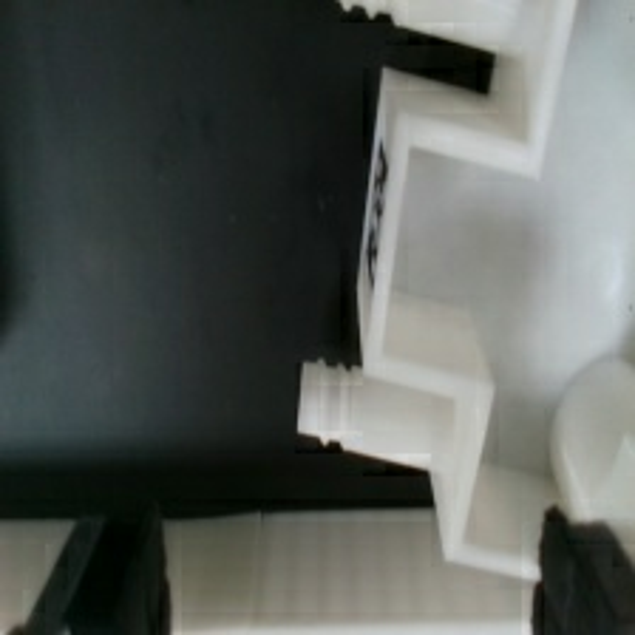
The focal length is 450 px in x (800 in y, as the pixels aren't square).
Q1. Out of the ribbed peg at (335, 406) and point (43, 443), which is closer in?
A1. ribbed peg at (335, 406)

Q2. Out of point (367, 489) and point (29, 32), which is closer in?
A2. point (29, 32)

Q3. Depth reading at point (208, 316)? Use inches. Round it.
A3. 6

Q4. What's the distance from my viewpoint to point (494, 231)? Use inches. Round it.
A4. 5

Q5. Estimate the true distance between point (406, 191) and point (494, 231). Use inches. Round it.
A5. 1

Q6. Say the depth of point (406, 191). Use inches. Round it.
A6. 5

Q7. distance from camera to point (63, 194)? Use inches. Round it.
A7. 5

